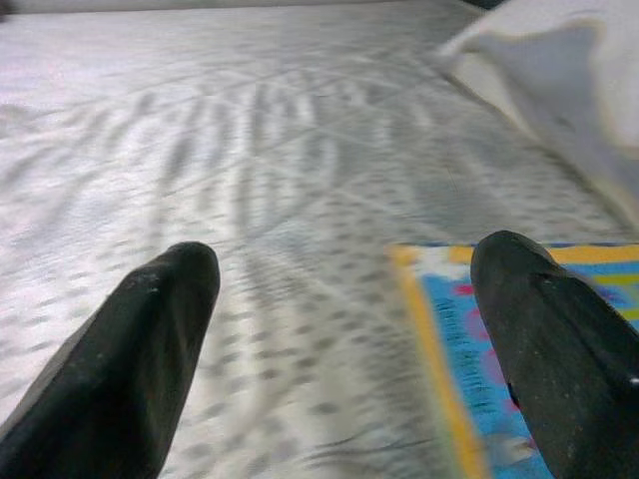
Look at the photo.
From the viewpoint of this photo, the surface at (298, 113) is 48 centimeters away.
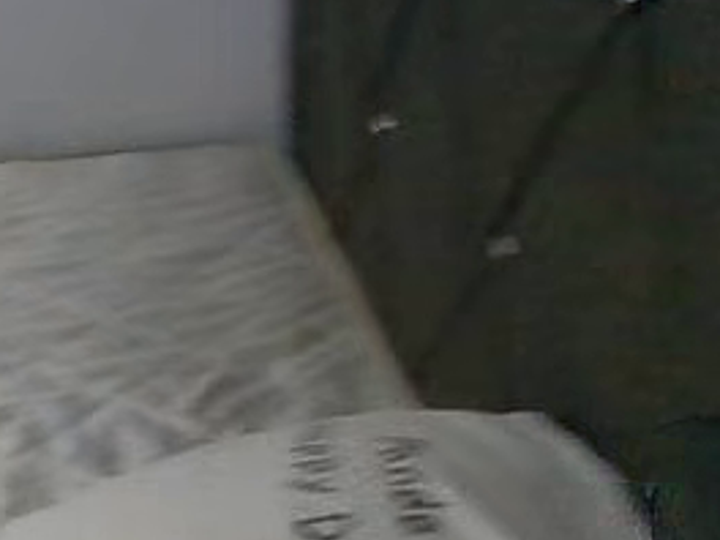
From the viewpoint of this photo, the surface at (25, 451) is 74 centimeters away.
